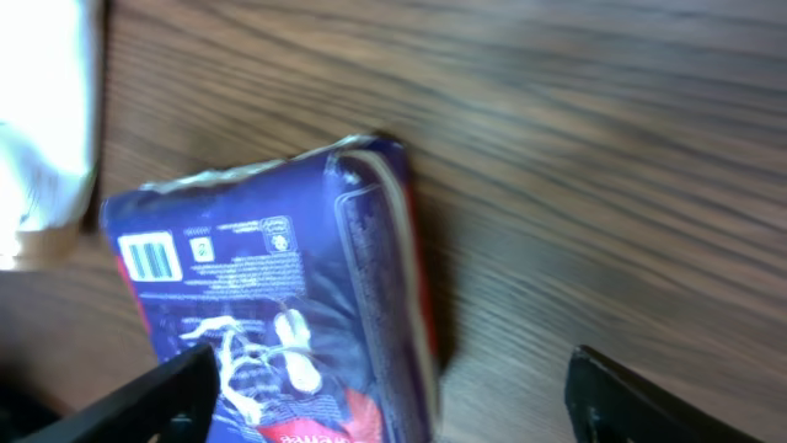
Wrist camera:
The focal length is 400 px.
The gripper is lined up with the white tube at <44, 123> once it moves 17.3 cm to the left and 3.3 cm up.
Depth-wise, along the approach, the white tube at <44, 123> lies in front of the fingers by 12.7 cm.
